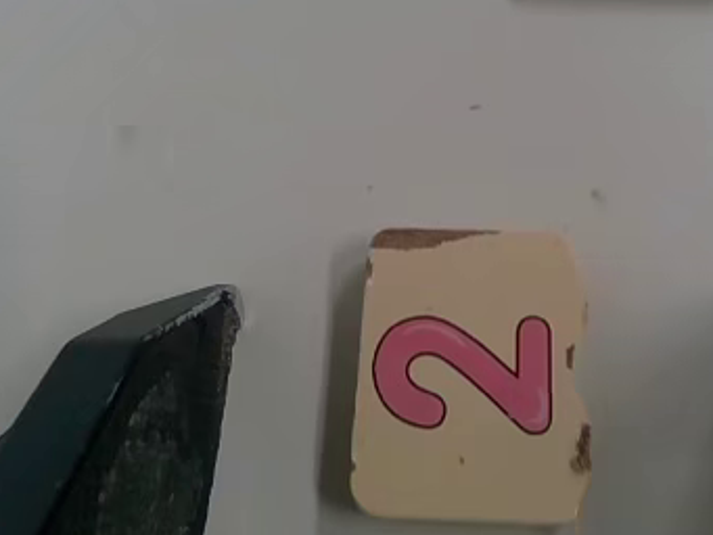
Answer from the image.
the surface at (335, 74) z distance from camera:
12 centimeters.
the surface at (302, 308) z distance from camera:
11 centimeters.
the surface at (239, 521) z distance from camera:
10 centimeters.
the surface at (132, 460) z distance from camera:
7 centimeters.
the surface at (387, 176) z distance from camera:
12 centimeters.
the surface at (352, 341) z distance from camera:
11 centimeters.
